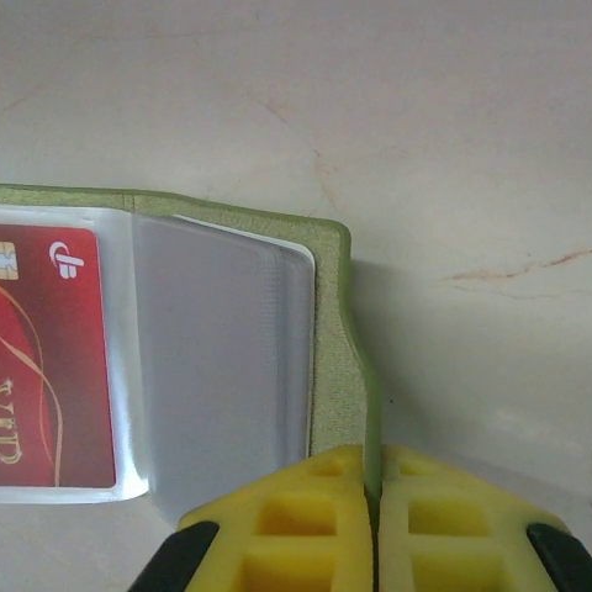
In gripper-forward terms, how far away is the red credit card from the tips? (in cm) Round it.
=> 5
aim check on the red credit card, tolerance 5 centimeters
Yes or no?
=> No
